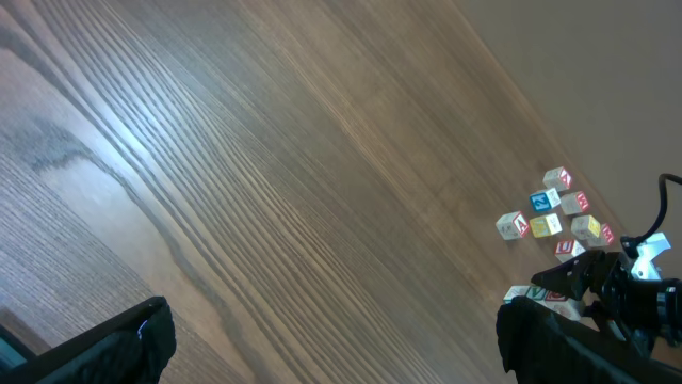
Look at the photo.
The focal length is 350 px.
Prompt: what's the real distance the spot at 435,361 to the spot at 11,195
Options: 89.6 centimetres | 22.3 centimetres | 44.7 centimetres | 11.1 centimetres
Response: 44.7 centimetres

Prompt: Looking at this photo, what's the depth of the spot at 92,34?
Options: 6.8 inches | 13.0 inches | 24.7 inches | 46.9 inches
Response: 13.0 inches

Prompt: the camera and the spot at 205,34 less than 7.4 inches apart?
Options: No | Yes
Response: No

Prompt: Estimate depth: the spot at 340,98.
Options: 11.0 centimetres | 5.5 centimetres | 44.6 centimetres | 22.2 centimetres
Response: 44.6 centimetres

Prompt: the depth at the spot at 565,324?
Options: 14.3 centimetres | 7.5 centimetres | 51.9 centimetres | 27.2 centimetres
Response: 7.5 centimetres

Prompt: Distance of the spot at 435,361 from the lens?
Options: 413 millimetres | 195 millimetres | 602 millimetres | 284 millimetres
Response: 413 millimetres

